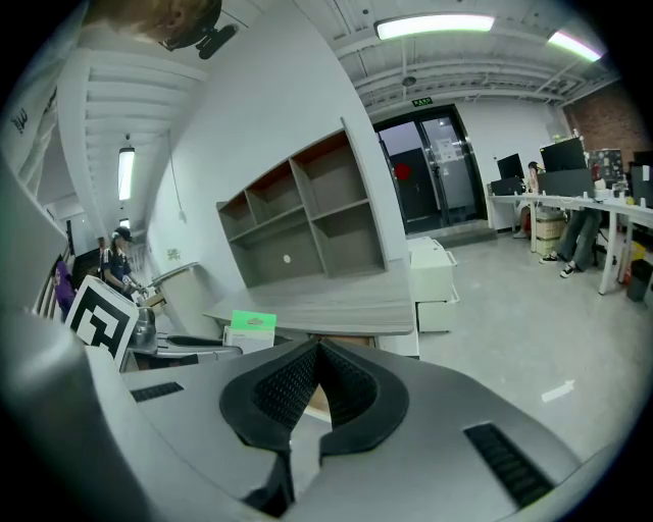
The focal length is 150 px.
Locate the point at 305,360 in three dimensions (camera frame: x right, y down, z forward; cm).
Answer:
(-1.2, 6.2, 8.7)

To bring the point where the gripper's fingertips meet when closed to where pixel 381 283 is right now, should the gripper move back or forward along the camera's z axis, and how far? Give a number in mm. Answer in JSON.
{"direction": "forward", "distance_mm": 384}

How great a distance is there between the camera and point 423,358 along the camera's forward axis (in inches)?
31.64

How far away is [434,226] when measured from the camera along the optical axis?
8.375 feet

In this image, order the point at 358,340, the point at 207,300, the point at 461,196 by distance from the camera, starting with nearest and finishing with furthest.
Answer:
1. the point at 358,340
2. the point at 207,300
3. the point at 461,196

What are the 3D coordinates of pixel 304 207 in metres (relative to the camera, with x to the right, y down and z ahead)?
(-0.082, -0.225, 0.617)

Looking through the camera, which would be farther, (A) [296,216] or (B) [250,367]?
(A) [296,216]

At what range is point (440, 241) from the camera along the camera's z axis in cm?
246.3

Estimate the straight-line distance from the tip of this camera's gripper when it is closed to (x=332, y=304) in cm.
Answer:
36.9

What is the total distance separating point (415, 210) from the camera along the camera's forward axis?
8.817 feet

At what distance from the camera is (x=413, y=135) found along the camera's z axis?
85.77 inches

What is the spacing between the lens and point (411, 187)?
2570mm

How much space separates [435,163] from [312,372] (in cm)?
351.8

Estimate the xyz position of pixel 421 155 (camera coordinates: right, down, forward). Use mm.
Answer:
(1827, -1995, 2271)

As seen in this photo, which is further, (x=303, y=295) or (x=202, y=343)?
(x=303, y=295)

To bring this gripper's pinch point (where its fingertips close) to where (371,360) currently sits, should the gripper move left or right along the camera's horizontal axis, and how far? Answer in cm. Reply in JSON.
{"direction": "right", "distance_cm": 3.3}

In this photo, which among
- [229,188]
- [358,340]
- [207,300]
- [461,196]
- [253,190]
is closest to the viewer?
[358,340]

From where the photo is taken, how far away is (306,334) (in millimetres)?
453

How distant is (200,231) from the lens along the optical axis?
1.227 meters

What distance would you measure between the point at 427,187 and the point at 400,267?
2894 millimetres

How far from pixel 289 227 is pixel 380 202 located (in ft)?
1.581

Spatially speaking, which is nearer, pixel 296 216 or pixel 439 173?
pixel 296 216

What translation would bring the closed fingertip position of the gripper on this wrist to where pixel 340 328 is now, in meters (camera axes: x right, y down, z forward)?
(0.044, 0.104, 0.234)

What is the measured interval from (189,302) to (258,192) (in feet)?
3.824

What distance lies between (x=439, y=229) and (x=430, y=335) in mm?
2332

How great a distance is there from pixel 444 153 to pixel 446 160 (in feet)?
0.462

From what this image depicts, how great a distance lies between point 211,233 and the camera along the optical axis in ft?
3.770
